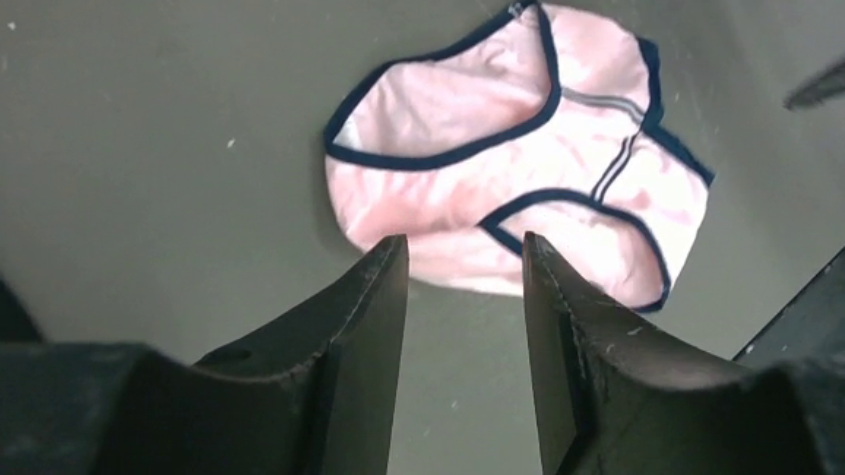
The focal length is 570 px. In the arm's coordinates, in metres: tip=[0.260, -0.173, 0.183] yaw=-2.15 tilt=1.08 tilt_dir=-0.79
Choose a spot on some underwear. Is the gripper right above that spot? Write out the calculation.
Underwear: pixel (518, 130)
Spot straight below the gripper: (349, 261)
Gap right in the picture ~ 0.089 m
Gap up in the picture ~ 0.074 m
Picture right, in the arm's axes = (cos(yaw), sin(yaw)) = (cos(-2.15), sin(-2.15)) = (-0.547, -0.837)
Picture up, in the arm's axes = (-sin(yaw), cos(yaw)) = (0.837, -0.547)
Move = gap right * picture right + gap up * picture up = 0.089 * (-0.547, -0.837) + 0.074 * (0.837, -0.547) = (0.013, -0.115) m
Target = tip + move = (0.260, -0.173) + (0.013, -0.115) = (0.273, -0.288) m
Distance to move = sqrt(0.013**2 + (-0.115)**2) = 0.116 m
Lined up (within 0.02 m)? 0.116 >= 0.02, so no
